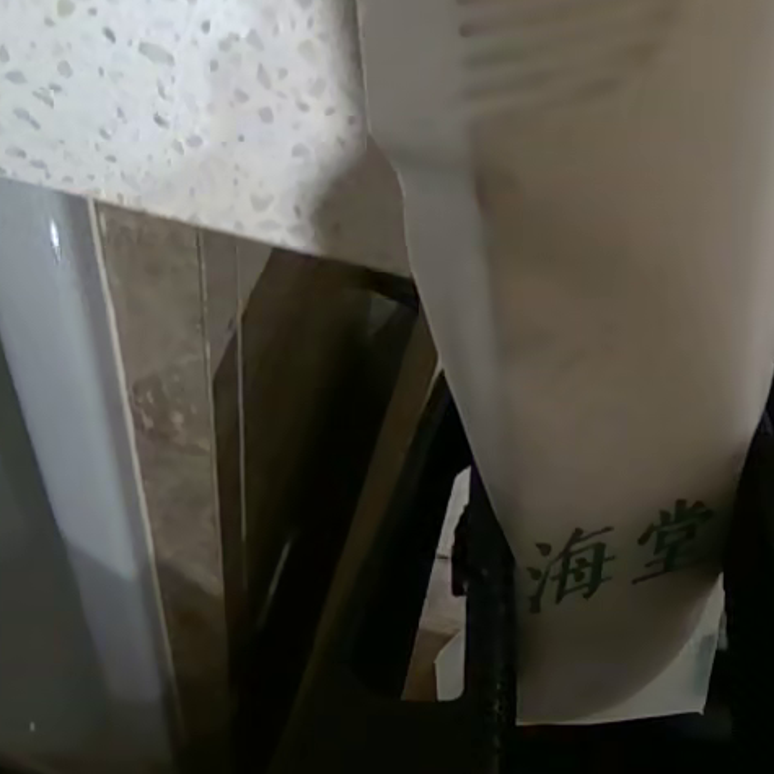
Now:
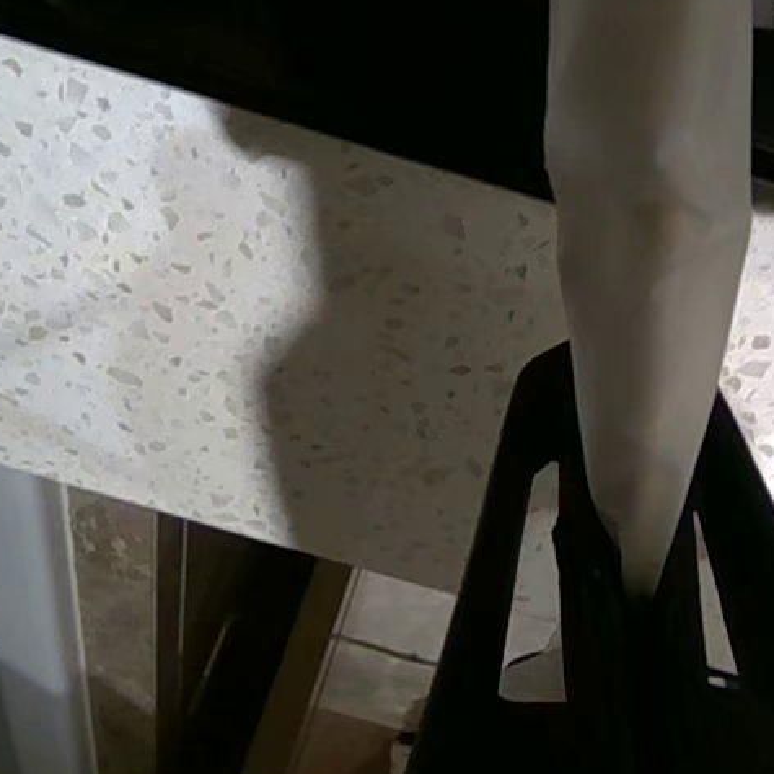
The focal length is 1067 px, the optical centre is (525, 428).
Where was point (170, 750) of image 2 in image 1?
[239, 637]
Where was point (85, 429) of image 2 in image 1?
[122, 129]
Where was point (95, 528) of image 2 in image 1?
[152, 402]
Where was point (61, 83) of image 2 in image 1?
out of view
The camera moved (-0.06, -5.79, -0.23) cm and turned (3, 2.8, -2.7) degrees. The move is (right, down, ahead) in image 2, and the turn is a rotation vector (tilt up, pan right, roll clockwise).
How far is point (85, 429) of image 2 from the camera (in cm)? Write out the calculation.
In image 1: (122, 129)
Lens distortion: small
With the camera's turn undone = (122, 129) rotated by (-3, -2.8, 2.7) degrees = (81, 163)
Disparity in y = 163 - 429 = -266 px
Pixels from centre = 163 - 428 = -265 px
Depth = (focal length · move down - pixels from centre · move ahead) / disparity = (1067 · (-5.79) - (-265) · (-0.23)) / (-266) = (-6177.93 - 60.95) / (-266) = -6238.88 / (-266) = 23.5 cm
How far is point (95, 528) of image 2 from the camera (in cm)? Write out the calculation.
In image 1: (152, 402)
Lens distortion: small
With the camera's turn undone = (152, 402) rotated by (-3, -2.8, 2.7) degrees = (93, 439)
Disparity in y = 439 - 528 = -89 px
Pixels from centre = 439 - 428 = 11 px
Depth = (focal length · move down - pixels from centre · move ahead) / disparity = (1067 · (-5.79) - 11 · (-0.23)) / (-89) = (-6177.93 - (-2.53)) / (-89) = -6175.4 / (-89) = 69.4 cm
